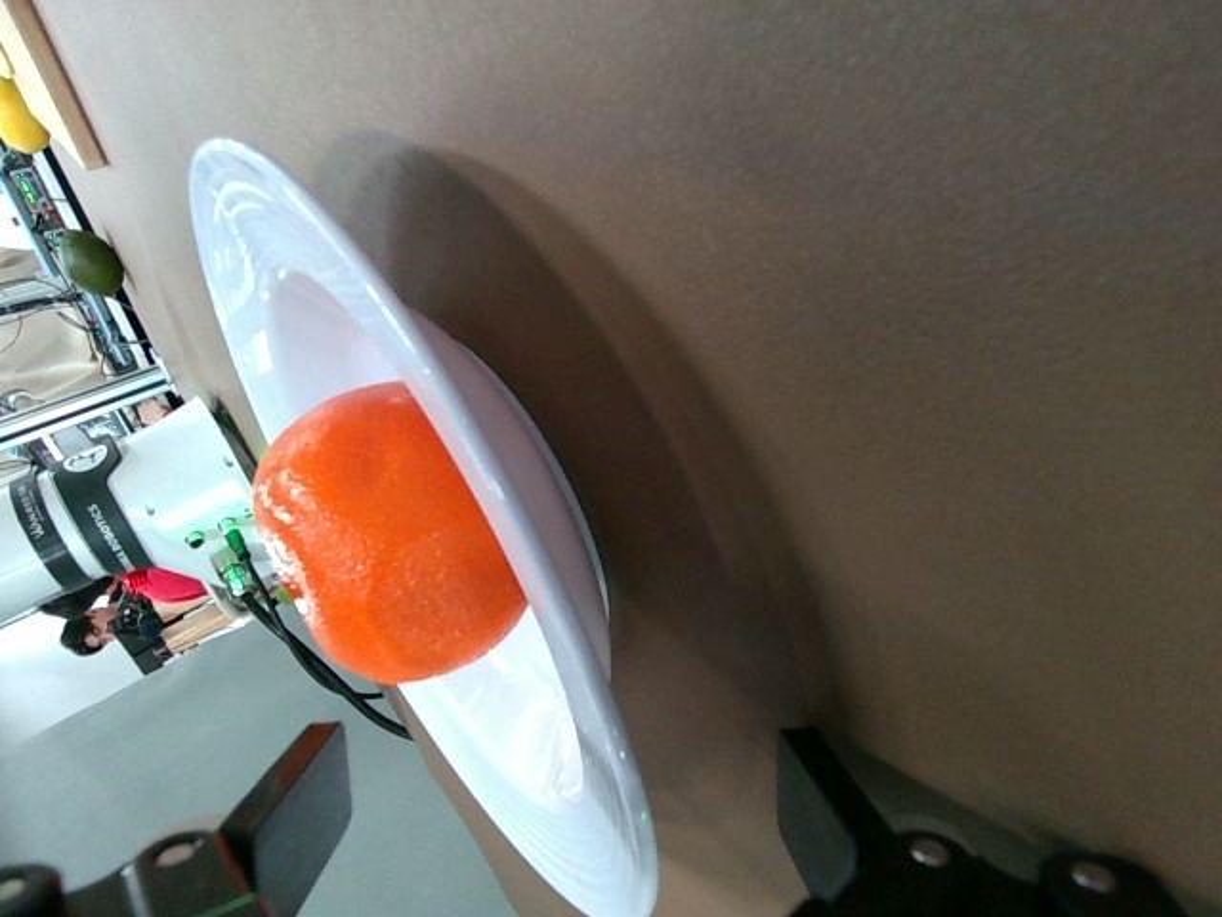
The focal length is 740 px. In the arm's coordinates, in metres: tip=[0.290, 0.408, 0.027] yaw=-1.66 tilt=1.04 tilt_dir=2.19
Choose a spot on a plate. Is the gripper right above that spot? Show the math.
Plate: at (524, 721)
Spot straight below the gripper: (659, 664)
Gap right in the picture ≈ -0.036 m
Gap up in the picture ≈ -0.054 m
Picture right, in the arm's axes = (cos(yaw), sin(yaw)) = (cos(-1.66), sin(-1.66)) = (-0.089, -0.996)
Picture up, in the arm's axes = (-sin(yaw), cos(yaw)) = (0.996, -0.089)
Move = gap right × picture right + gap up × picture up = -0.036 × (-0.089, -0.996) + (-0.054) × (0.996, -0.089) = (-0.051, 0.041) m
New position = tip + move = (0.290, 0.408) + (-0.051, 0.041) = (0.239, 0.449) m
Distance to move = √((-0.051)² + 0.041²) = 0.065 m
Lined up (within 0.02 m)? 0.065 ≥ 0.02, so no
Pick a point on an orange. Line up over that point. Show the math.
Orange: at (371, 520)
Spot straight below the gripper: (659, 664)
Gap right in the picture ≈ -0.042 m
Gap up in the picture ≈ 0.043 m
Picture right, in the arm's axes = (cos(yaw), sin(yaw)) = (cos(-1.66), sin(-1.66)) = (-0.089, -0.996)
Picture up, in the arm's axes = (-sin(yaw), cos(yaw)) = (0.996, -0.089)
Move = gap right × picture right + gap up × picture up = -0.042 × (-0.089, -0.996) + 0.043 × (0.996, -0.089) = (0.047, 0.038) m
New position = tip + move = (0.290, 0.408) + (0.047, 0.038) = (0.337, 0.446) m
Distance to move = √(0.047² + 0.038²) = 0.060 m
Lined up already (within 0.02 m)? 0.060 ≥ 0.02, so no
